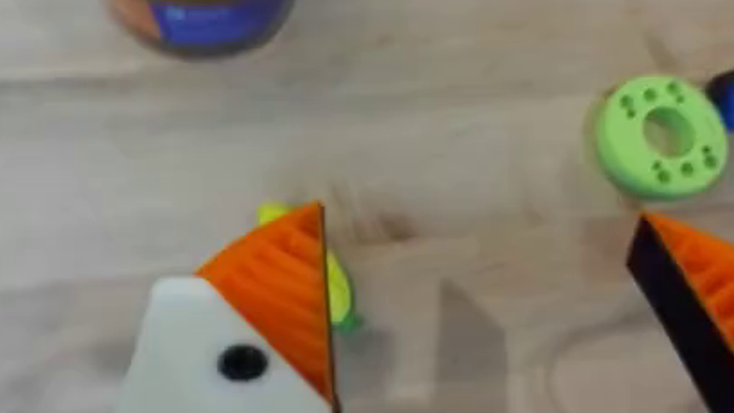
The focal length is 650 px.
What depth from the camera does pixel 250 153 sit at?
42.1 centimetres

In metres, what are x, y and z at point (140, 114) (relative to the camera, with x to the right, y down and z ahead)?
(-0.146, -0.060, 0.415)

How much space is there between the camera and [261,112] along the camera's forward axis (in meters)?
0.43

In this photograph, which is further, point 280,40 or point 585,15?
point 585,15

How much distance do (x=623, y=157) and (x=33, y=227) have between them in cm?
38.1

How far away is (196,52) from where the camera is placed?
431 mm

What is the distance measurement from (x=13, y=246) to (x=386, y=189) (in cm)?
23.3

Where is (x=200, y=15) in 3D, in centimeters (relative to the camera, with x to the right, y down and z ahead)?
(-9.5, -10.8, 36.4)

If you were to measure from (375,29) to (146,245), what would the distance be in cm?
21.7

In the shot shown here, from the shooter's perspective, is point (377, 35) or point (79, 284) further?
point (377, 35)

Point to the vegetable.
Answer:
(340, 288)

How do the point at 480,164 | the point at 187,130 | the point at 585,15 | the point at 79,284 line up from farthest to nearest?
the point at 585,15 > the point at 480,164 > the point at 187,130 > the point at 79,284

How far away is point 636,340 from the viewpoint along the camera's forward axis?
437mm

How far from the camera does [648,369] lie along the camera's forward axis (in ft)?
1.42

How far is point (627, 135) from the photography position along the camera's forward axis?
454 millimetres

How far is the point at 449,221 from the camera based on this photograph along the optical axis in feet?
1.43

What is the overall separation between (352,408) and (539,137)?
0.22 metres

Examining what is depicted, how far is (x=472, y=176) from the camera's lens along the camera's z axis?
446mm
